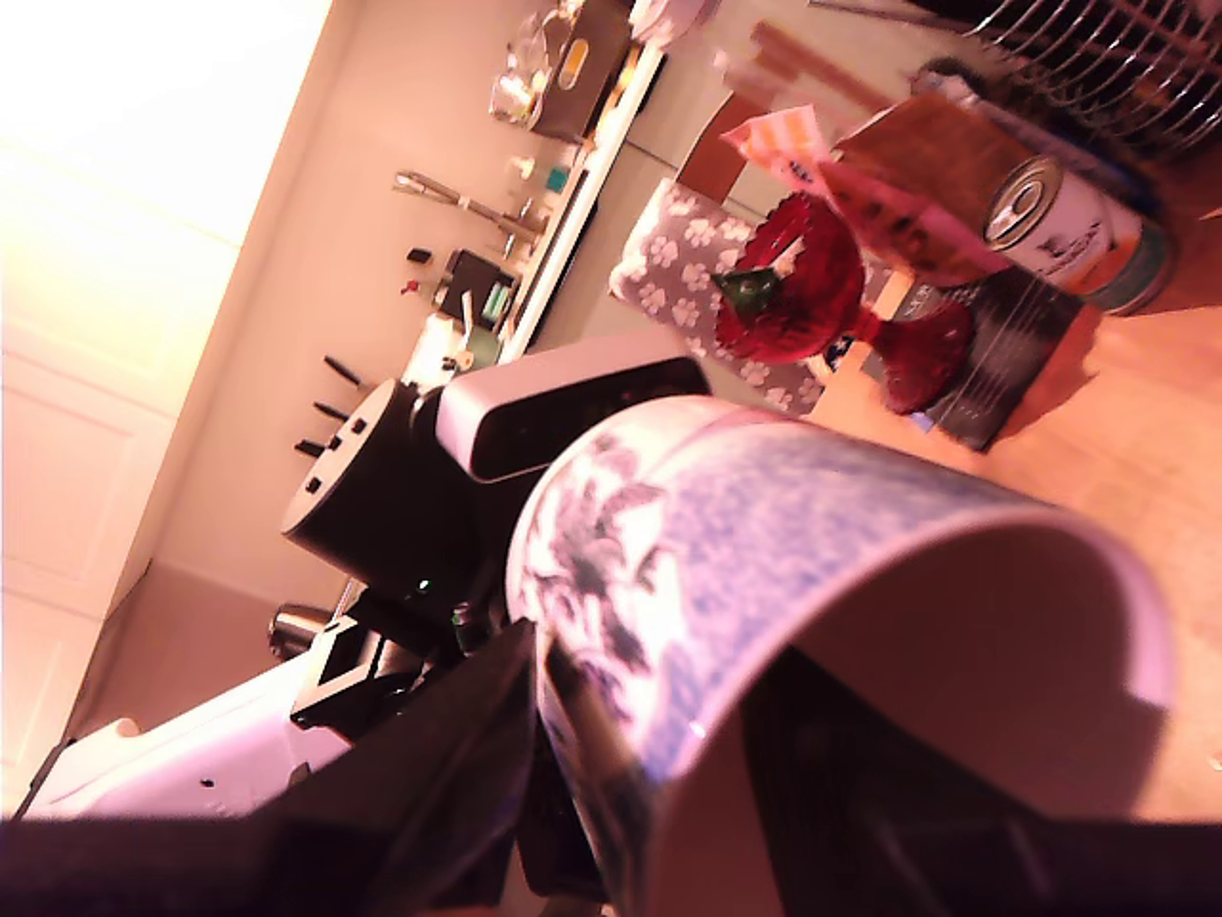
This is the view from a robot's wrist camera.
1. Tell me which of the small tin can seen at [1054, 224] and the mug seen at [711, 539] sits nearer to the lens.
The mug
2. How long would the small tin can seen at [1054, 224] be if I held it up to a ruler?
100 mm
